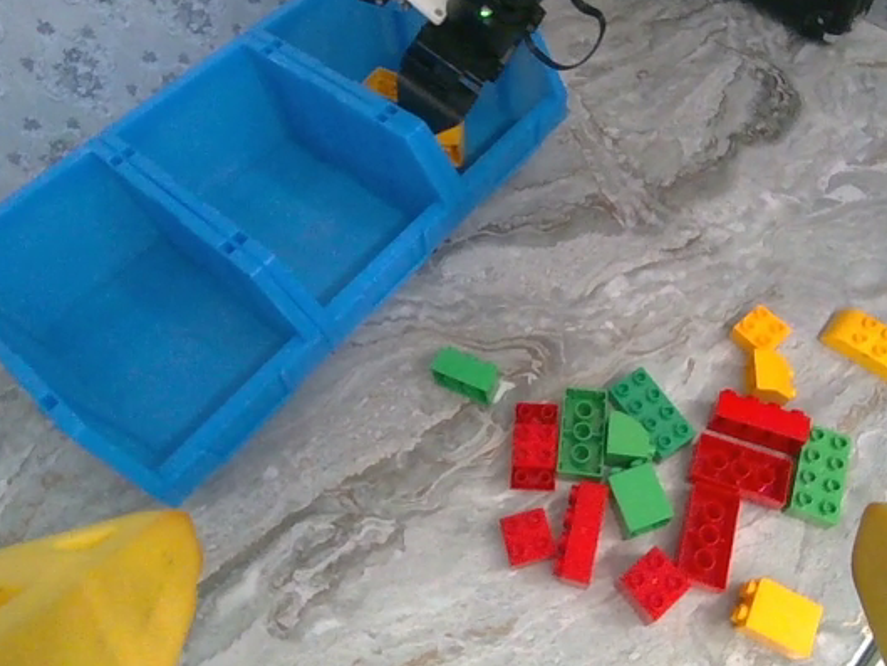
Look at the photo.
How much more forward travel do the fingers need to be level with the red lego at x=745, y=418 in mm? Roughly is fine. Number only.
311
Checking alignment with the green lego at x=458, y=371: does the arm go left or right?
left
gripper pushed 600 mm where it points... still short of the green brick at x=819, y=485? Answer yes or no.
no
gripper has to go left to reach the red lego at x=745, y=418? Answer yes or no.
no
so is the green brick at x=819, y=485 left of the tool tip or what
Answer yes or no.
no
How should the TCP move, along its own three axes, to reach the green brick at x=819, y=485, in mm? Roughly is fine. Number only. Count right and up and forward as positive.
[204, -236, 281]
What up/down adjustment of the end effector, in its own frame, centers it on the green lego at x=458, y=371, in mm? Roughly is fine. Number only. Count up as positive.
-187
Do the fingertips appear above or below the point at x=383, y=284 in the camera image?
below
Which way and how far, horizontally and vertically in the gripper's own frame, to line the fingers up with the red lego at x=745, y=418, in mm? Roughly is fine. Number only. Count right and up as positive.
[157, -202]
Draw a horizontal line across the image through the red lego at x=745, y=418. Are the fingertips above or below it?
below
